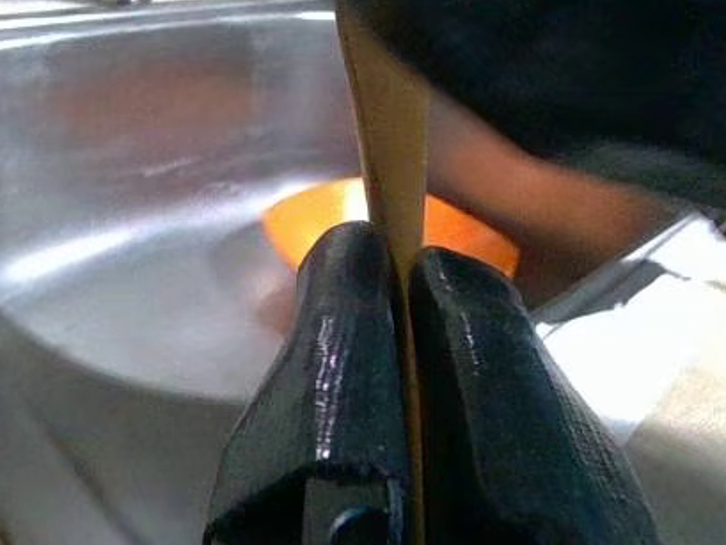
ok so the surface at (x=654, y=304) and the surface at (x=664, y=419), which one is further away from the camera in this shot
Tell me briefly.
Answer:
My answer is the surface at (x=654, y=304).
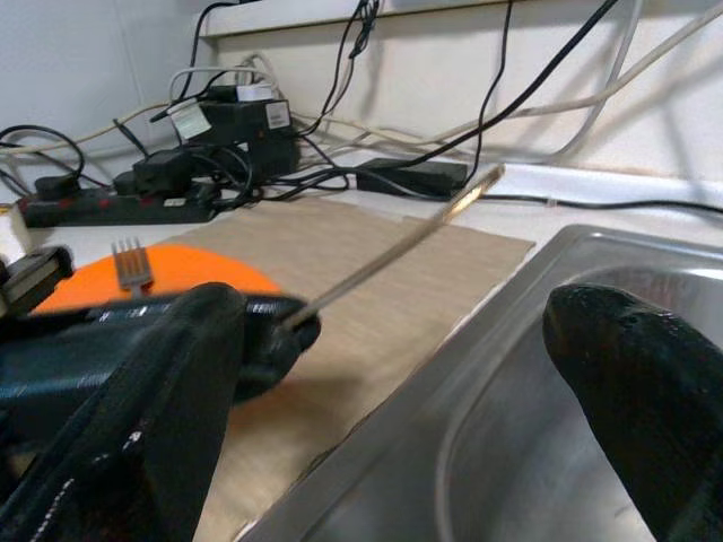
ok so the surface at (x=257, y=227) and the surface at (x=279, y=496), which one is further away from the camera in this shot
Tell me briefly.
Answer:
My answer is the surface at (x=257, y=227).
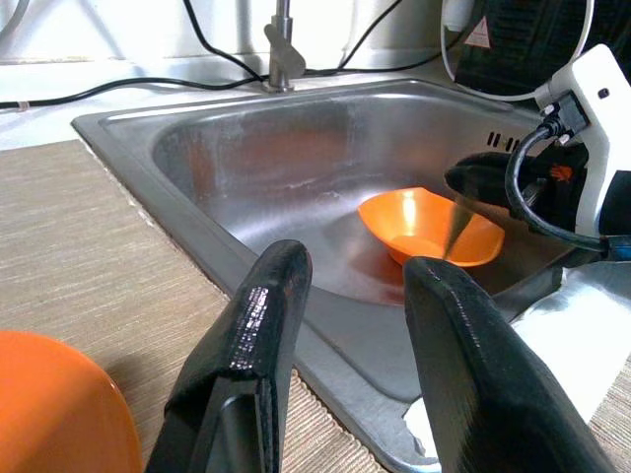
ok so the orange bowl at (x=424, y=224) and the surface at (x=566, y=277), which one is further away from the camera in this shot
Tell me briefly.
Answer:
My answer is the orange bowl at (x=424, y=224).
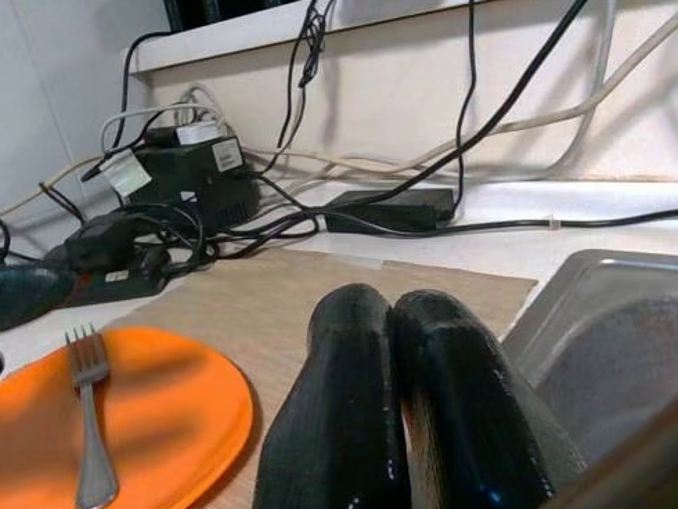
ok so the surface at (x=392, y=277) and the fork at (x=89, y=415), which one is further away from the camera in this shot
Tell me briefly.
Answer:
My answer is the surface at (x=392, y=277).
